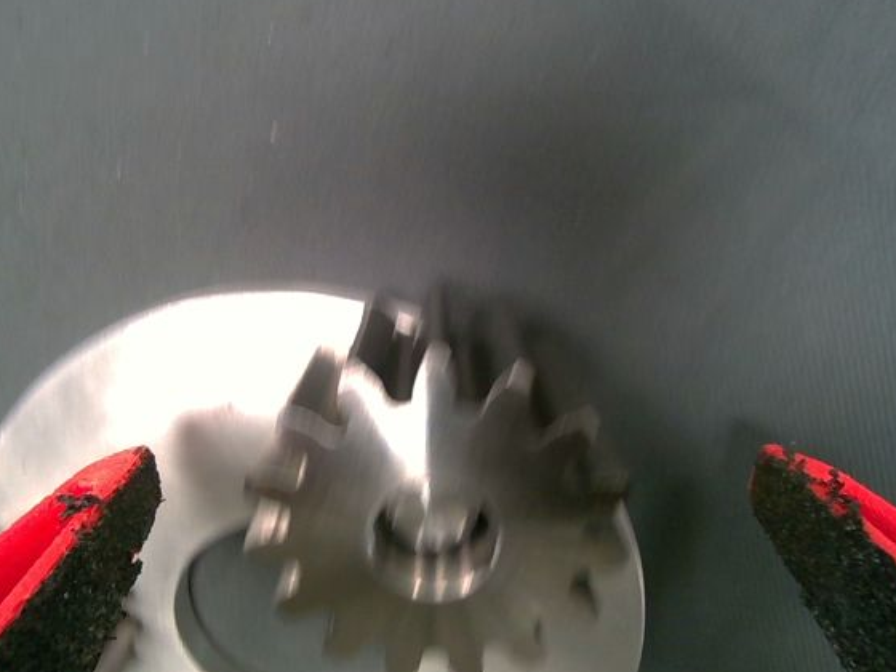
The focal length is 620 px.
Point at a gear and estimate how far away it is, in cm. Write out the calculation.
Pixel: (424, 519)
Endpoints: (257, 505), (611, 515)
Size in pixels = sqrt((611 - 257)^2 + (515 - 505)^2) = 354 px
Real size: about 4.7 cm
Depth = focal length * real size / size in pixels = 620 * 4.7 / 354 = 8.2 cm
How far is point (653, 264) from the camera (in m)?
0.107
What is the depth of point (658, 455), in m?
0.117
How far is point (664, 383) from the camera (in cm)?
11.3
